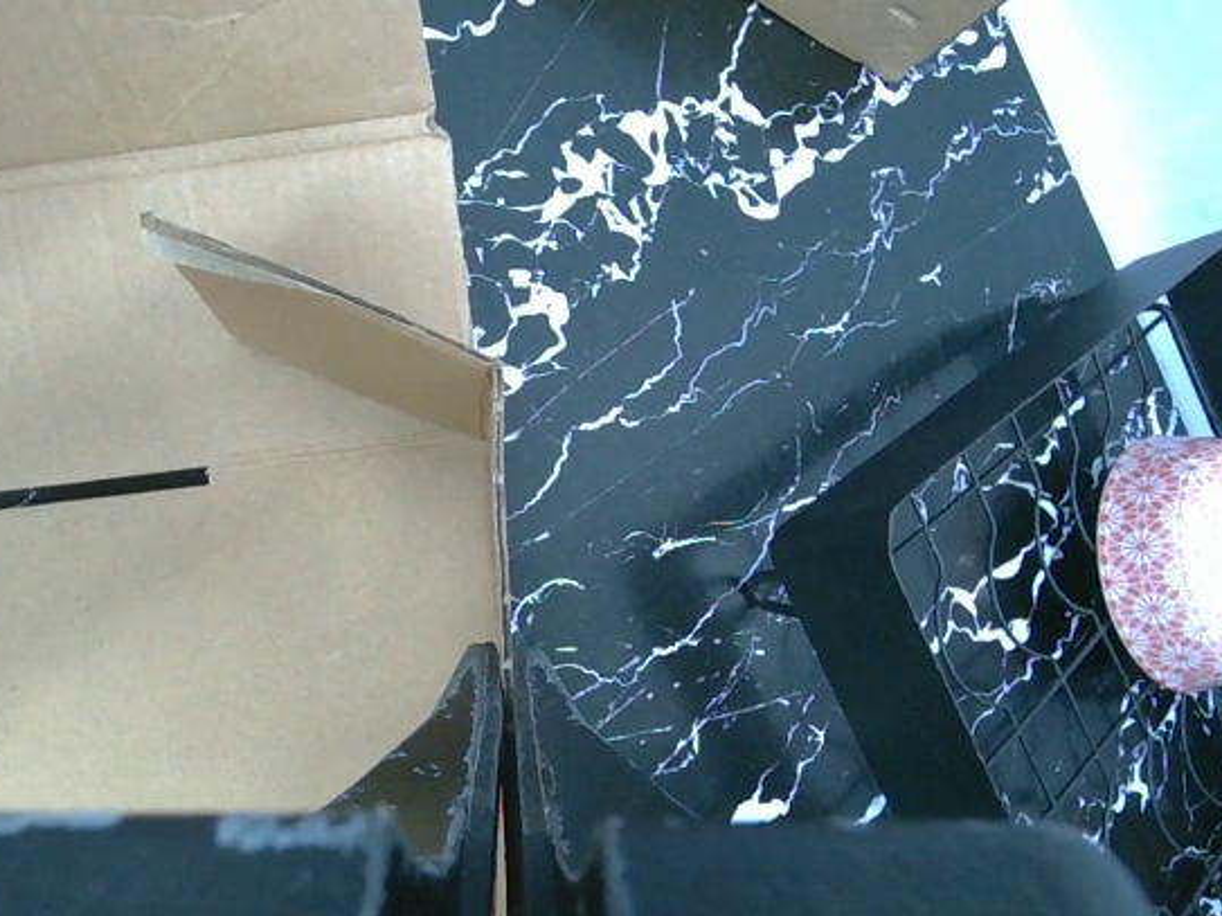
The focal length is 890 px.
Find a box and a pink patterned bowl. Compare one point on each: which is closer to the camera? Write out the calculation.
Box: at (19, 349), depth ≈ 19.8 cm
Pink patterned bowl: at (1164, 496), depth ≈ 36.0 cm
Depths: 19.8 < 36.0
Closer: box
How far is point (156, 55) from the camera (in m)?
0.18
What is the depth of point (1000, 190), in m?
0.41
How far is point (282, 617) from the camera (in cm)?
20.5
